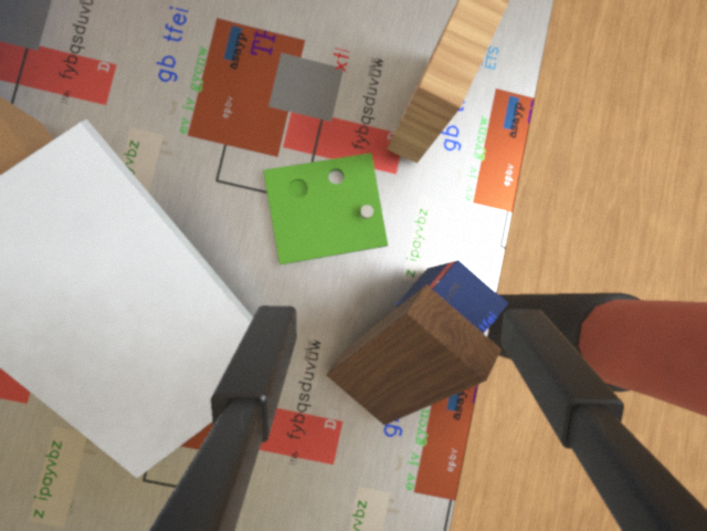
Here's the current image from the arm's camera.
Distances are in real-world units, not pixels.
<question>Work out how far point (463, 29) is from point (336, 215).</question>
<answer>18.7 centimeters.</answer>
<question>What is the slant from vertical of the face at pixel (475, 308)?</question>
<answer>90°.</answer>
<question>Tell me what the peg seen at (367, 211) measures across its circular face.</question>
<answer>1.1 centimeters.</answer>
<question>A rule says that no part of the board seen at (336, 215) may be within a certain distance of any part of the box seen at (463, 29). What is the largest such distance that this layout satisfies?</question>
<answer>1.7 centimeters.</answer>
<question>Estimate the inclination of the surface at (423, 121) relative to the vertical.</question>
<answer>0°.</answer>
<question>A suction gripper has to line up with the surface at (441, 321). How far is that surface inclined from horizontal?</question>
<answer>32°.</answer>
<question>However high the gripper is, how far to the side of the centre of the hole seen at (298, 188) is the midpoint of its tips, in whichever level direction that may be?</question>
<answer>11.0 centimeters.</answer>
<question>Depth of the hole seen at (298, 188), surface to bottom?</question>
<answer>0.5 centimeters.</answer>
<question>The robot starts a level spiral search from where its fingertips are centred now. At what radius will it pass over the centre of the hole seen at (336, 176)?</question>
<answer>11.6 centimeters.</answer>
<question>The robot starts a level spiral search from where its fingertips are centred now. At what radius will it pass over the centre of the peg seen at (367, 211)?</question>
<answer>8.7 centimeters.</answer>
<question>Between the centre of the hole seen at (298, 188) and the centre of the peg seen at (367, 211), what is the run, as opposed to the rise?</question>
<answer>6.5 centimeters.</answer>
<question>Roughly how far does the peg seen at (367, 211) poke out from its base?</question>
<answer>1.0 centimeters.</answer>
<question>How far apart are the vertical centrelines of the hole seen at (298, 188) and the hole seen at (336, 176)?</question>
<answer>3.6 centimeters.</answer>
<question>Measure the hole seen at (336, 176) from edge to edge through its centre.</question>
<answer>1.4 centimeters.</answer>
